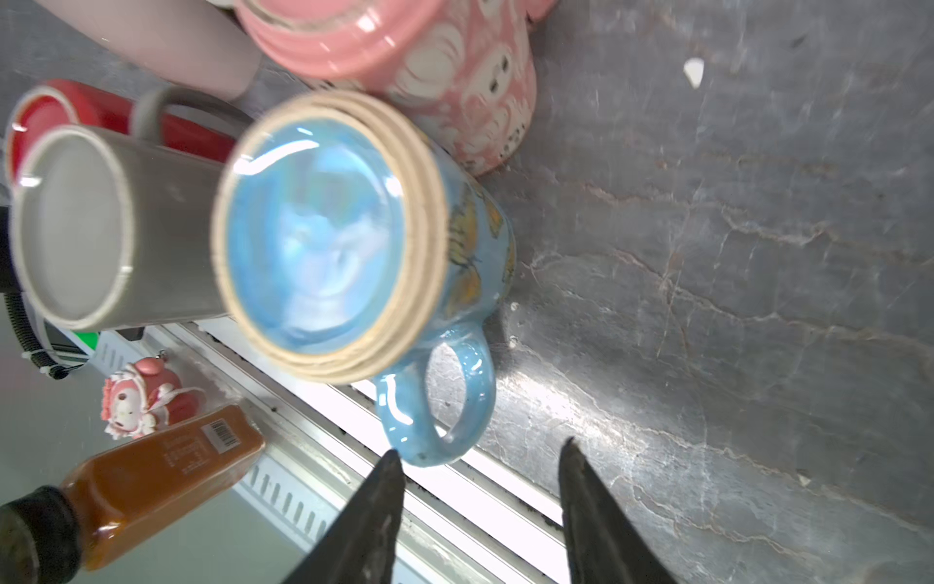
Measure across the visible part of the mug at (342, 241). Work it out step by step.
True span ≈ 13.5 cm
Opposite edges: (231, 157), (489, 352)
Span in pixels = √((489 - 231)² + (352 - 157)²) = 323 px
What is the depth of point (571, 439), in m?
0.188
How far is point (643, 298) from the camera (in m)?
0.176
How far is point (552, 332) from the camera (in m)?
0.190
